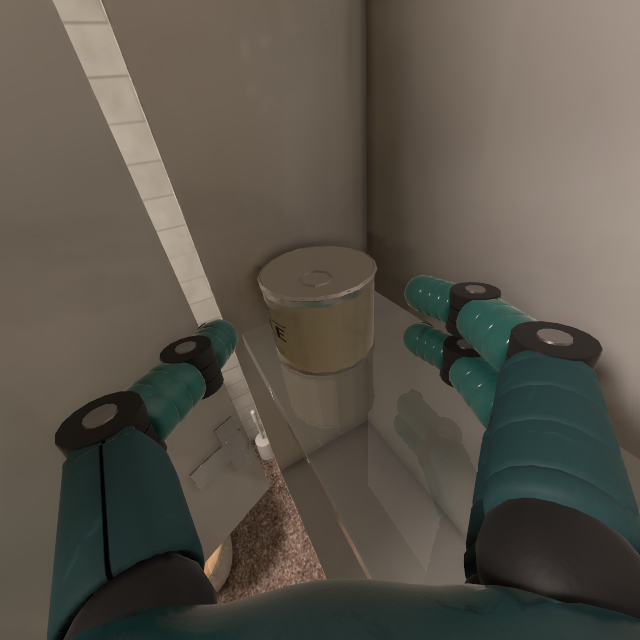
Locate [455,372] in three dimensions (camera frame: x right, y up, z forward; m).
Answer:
(0.050, -0.019, 0.103)

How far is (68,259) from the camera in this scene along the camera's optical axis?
114 millimetres

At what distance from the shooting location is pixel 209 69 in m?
0.12

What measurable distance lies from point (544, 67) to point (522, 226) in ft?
0.16

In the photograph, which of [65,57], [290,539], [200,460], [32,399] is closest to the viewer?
[65,57]

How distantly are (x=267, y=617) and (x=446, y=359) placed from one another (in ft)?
0.33

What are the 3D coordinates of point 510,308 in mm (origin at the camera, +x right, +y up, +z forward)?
(57, 3, 84)

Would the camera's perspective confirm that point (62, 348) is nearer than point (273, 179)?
Yes

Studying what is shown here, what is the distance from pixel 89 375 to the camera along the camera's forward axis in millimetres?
133

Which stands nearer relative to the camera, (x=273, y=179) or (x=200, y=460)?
(x=273, y=179)

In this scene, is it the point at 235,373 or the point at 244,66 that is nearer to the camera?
the point at 244,66

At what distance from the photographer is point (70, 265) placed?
4.53 inches

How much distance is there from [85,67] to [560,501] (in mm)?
1136

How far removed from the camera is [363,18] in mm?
139

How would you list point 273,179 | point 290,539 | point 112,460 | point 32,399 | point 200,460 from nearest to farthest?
point 112,460
point 32,399
point 273,179
point 200,460
point 290,539

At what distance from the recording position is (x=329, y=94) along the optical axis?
0.484 feet

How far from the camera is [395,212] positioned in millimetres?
170

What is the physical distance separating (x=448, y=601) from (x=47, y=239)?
15.4 centimetres

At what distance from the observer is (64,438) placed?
0.227 ft

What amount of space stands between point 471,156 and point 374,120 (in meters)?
0.07

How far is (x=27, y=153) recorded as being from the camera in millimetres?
97

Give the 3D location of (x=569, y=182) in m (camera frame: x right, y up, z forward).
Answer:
(0.083, 0.046, 0.094)

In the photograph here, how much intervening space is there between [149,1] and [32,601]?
27.9cm
